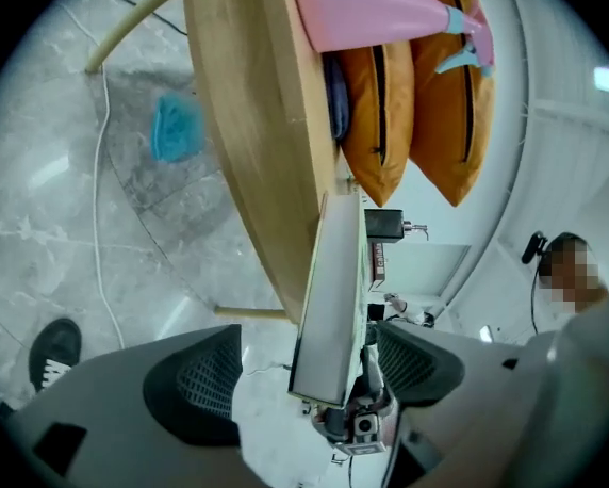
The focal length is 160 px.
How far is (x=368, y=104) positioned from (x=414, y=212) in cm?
230.8

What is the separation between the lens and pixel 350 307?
93mm

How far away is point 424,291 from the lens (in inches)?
117.08

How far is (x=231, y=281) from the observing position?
2.099 ft

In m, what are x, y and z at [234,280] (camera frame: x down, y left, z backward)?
(0.158, 0.304, -0.660)

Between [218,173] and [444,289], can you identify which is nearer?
[218,173]

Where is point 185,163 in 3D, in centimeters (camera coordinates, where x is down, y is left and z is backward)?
(-25.0, 36.8, -40.9)

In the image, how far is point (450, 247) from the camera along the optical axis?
2.166 metres

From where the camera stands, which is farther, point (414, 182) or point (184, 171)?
point (414, 182)

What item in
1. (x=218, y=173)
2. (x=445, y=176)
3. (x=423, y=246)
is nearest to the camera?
(x=445, y=176)

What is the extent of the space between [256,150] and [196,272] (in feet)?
1.643

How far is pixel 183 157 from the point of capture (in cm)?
39.2

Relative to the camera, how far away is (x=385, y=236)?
29.2cm

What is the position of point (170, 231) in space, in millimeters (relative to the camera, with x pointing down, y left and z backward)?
(-37, 381, -388)

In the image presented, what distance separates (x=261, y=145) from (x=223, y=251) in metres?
0.562

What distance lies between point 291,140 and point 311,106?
0.035 metres

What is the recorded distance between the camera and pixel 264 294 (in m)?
0.896

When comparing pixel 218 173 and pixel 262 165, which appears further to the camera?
pixel 218 173

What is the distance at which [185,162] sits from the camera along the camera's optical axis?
0.408 metres

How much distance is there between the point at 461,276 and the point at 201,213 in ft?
12.939

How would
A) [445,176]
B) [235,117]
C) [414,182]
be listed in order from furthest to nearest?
[414,182] → [445,176] → [235,117]

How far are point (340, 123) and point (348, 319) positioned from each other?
0.808 feet

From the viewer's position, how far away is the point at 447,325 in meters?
2.607
